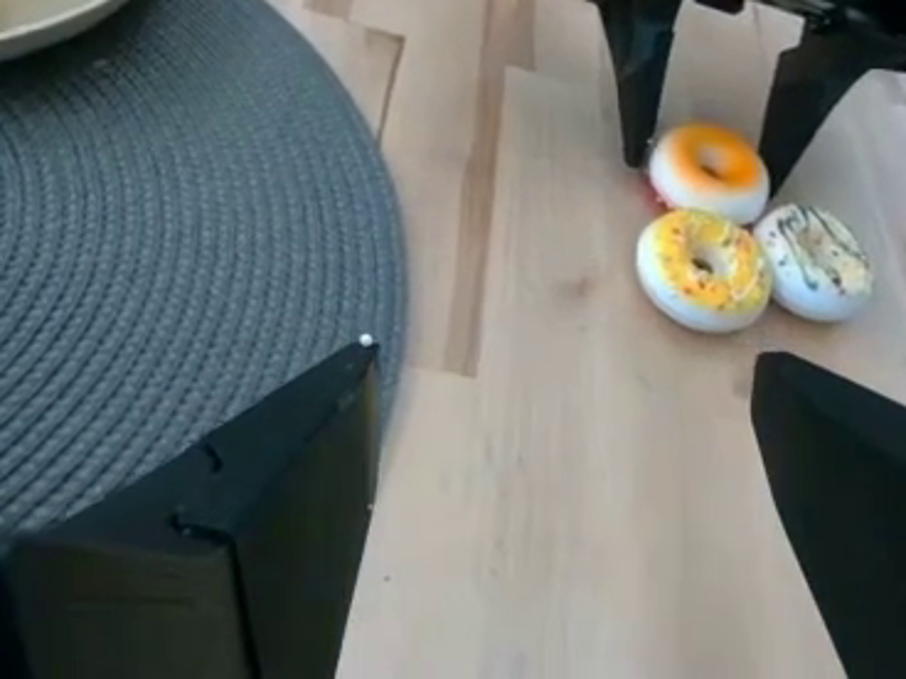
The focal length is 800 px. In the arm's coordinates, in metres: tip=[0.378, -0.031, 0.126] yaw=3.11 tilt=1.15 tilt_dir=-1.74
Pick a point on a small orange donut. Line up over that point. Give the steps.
Small orange donut: at (705, 163)
Spot straight below the gripper: (408, 653)
Gap right in the picture ≈ 0.095 m
Gap up in the picture ≈ 0.181 m
Picture right, in the arm's axes = (cos(yaw), sin(yaw)) = (cos(3.11), sin(3.11)) = (-1.000, 0.032)
Picture up, in the arm's axes = (-sin(yaw), cos(yaw)) = (-0.032, -1.000)
Move = gap right × picture right + gap up × picture up = 0.095 × (-1.000, 0.032) + 0.181 × (-0.032, -1.000) = (-0.101, -0.178) m
Goal = tip + move = (0.378, -0.031) + (-0.101, -0.178) = (0.277, -0.209) m
Length of the move = √((-0.101)² + (-0.178)²) = 0.205 m
Lined up to begin with (within 0.02 m)? 0.205 ≥ 0.02, so no
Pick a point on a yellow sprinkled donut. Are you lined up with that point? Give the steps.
Yellow sprinkled donut: at (705, 274)
Spot straight below the gripper: (408, 653)
Gap right in the picture ≈ 0.085 m
Gap up in the picture ≈ 0.121 m
Picture right, in the arm's axes = (cos(yaw), sin(yaw)) = (cos(3.11), sin(3.11)) = (-1.000, 0.032)
Picture up, in the arm's axes = (-sin(yaw), cos(yaw)) = (-0.032, -1.000)
Move = gap right × picture right + gap up × picture up = 0.085 × (-1.000, 0.032) + 0.121 × (-0.032, -1.000) = (-0.089, -0.118) m
Goal = tip + move = (0.378, -0.031) + (-0.089, -0.118) = (0.289, -0.149) m
Length of the move = √((-0.089)² + (-0.118)²) = 0.148 m
Lined up (within 0.02 m)? 0.148 ≥ 0.02, so no
